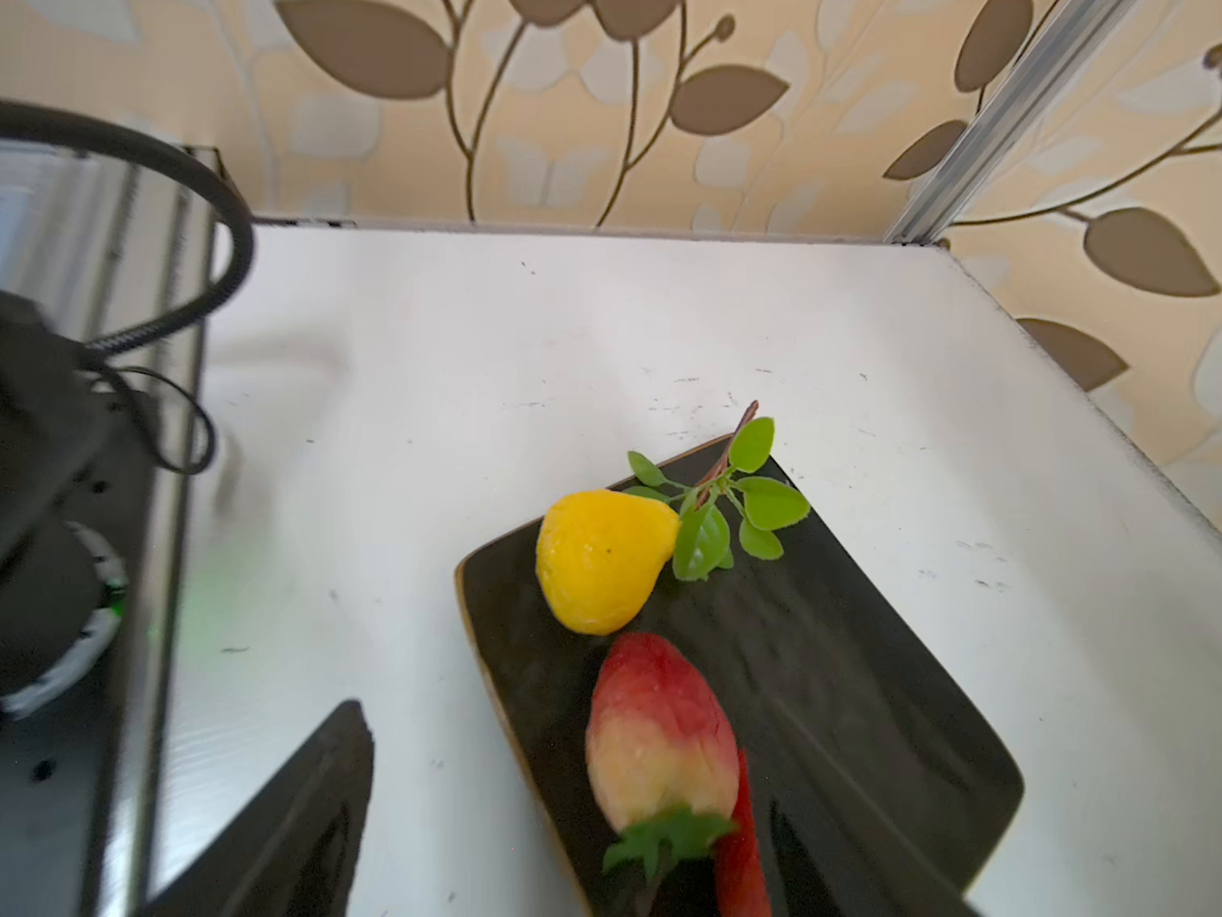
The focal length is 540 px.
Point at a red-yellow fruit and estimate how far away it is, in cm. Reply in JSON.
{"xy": [662, 754], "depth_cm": 18.4}
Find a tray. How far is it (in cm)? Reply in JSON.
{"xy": [790, 630], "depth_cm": 27.4}
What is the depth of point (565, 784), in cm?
20.8
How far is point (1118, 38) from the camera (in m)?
0.487
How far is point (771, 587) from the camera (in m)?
0.284
